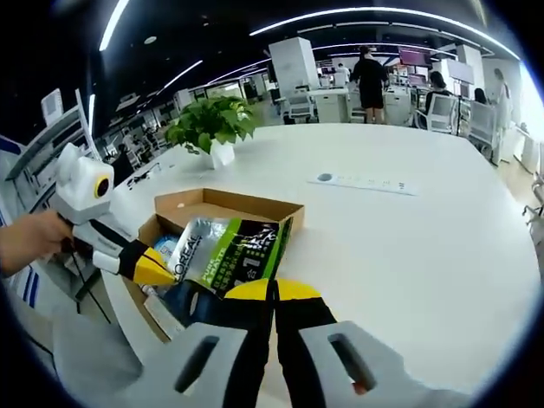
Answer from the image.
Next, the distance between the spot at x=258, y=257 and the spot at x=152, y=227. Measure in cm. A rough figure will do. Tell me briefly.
Around 34 cm.
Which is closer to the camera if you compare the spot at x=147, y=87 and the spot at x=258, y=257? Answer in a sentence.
The spot at x=258, y=257 sits closer.
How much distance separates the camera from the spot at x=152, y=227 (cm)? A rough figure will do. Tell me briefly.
Somewhere near 36 cm.
